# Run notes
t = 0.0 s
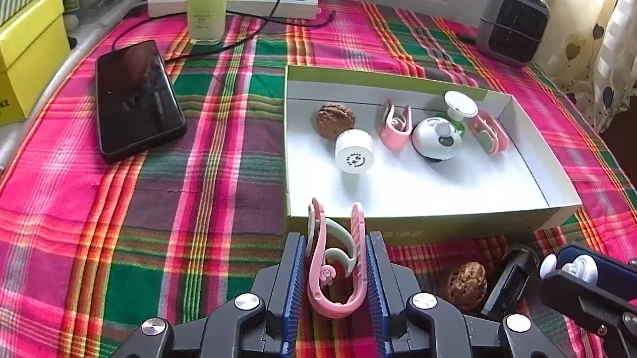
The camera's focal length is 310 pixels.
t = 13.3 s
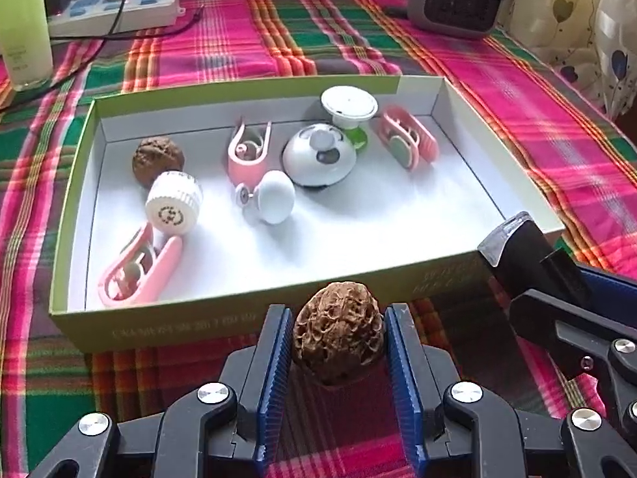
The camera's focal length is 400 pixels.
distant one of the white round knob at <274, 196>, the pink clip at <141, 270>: the white round knob
